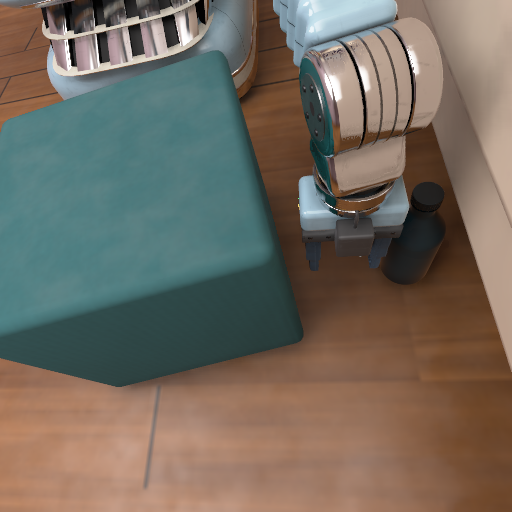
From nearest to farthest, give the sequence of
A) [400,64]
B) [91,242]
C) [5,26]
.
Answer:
[400,64]
[91,242]
[5,26]

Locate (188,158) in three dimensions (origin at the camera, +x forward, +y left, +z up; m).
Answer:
(0.336, 0.065, 0.094)

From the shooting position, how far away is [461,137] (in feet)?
1.096

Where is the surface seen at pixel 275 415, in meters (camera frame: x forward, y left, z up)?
(0.473, -0.026, -0.216)

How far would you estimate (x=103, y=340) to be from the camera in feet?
1.153

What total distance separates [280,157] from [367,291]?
1.046ft

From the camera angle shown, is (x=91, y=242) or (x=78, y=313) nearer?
(x=78, y=313)

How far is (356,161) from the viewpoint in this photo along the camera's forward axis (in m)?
0.258

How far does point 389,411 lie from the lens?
447 millimetres

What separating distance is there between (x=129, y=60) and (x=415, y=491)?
806 millimetres

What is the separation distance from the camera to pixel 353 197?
0.285 m

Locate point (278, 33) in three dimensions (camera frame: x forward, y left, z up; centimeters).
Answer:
(88.1, -5.7, 56.3)

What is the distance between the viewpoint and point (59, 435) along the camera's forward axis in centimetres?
52.2

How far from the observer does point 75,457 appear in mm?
503

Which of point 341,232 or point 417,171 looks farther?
point 417,171

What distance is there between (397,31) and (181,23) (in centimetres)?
56.7

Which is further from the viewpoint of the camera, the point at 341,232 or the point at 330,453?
the point at 330,453

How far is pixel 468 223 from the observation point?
13.21 inches

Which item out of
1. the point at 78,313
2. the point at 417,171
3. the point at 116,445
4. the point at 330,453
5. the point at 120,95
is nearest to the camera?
the point at 78,313

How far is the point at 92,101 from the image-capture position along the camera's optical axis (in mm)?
416

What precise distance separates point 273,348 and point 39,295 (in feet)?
1.009

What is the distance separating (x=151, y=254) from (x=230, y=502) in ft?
1.140

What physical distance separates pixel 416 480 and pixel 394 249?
275 mm
